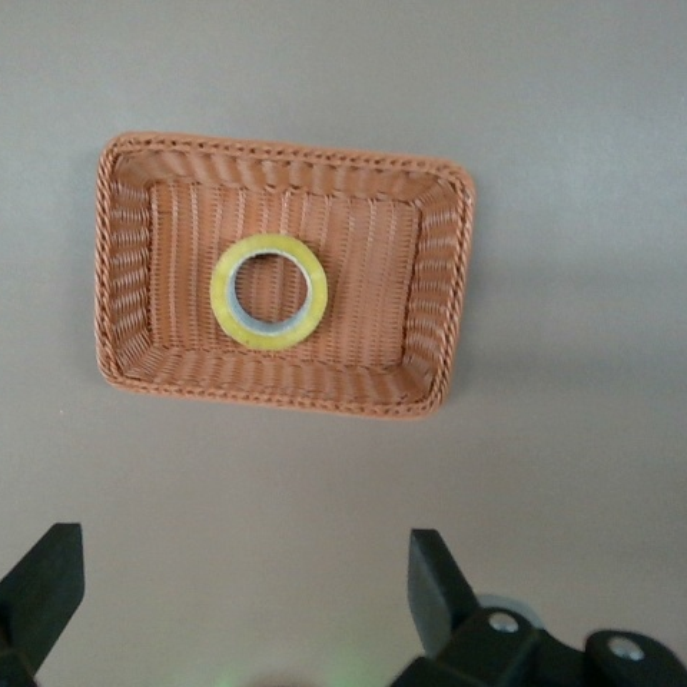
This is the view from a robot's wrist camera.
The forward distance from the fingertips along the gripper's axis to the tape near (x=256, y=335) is 38.8 cm.
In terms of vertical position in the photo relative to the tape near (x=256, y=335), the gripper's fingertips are further down.
